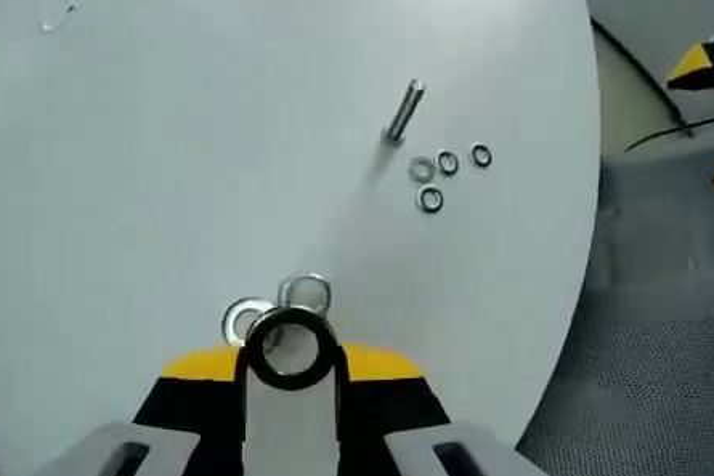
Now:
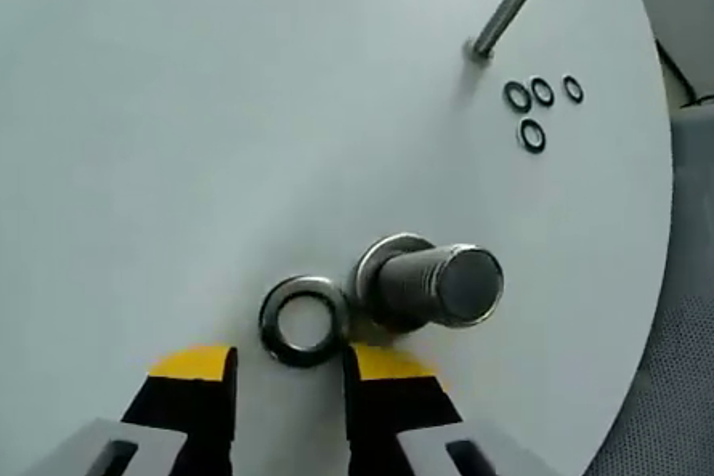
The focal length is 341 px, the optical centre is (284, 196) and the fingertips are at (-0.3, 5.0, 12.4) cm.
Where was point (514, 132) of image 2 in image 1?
[414, 198]
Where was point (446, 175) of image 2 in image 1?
[352, 233]
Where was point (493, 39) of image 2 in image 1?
[400, 128]
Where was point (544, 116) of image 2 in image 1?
[445, 183]
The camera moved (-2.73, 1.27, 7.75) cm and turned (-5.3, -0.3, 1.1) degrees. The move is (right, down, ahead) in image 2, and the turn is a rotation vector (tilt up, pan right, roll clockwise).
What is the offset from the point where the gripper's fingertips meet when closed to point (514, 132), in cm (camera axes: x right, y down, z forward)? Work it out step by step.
Match in image 1: (414, 198)
Lens distortion: too large to triangulate
Depth by eye: about 14.3 cm
Right of the camera: about 11.7 cm
Down from the camera: about -3.3 cm
From the fingertips = (right, down, depth) - fingertips = (11.7, -3.3, 14.3) - (-0.3, 5.0, 12.4) = (12.0, -8.3, 1.9) cm
Would the fingertips close on that exact spot? no
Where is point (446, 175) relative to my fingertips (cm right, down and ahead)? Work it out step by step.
Match in image 1: (352, 233)
Lens distortion: too large to triangulate
Depth by eye: about 14.0 cm
Right of the camera: about 7.3 cm
Down from the camera: about -0.9 cm
From the fingertips = (right, down, depth) - fingertips = (7.3, -0.9, 14.0) - (-0.3, 5.0, 12.4) = (7.6, -5.9, 1.6) cm
Would the fingertips close on that exact spot? no
